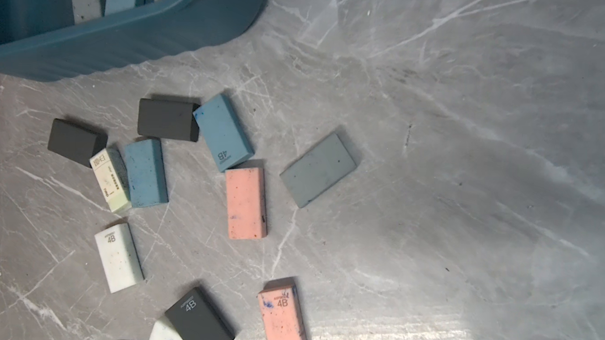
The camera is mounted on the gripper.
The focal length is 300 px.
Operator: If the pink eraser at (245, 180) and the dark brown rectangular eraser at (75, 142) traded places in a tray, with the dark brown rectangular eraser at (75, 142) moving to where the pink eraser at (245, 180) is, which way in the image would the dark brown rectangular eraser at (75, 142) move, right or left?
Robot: right
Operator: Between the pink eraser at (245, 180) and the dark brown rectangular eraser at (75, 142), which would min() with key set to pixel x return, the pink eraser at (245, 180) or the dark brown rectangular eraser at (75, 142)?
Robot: the dark brown rectangular eraser
